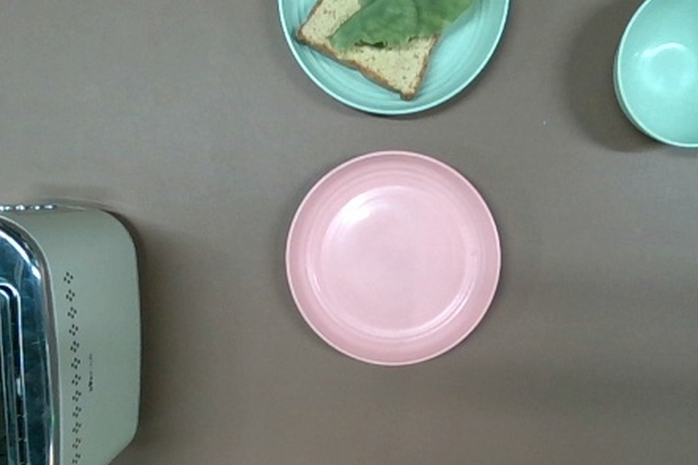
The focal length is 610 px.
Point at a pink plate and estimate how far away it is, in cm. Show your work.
Position in the image: (393, 257)
Endpoints: (285, 258), (500, 258)
Apparent size = 500 - 285 = 215 px
Real size ≈ 20.2 cm
Depth = focal length · real size / apparent size = 610 · 20.2 / 215 = 57.3 cm
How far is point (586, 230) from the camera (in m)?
0.580
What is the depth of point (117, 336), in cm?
53.9
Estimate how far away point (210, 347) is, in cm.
61.4
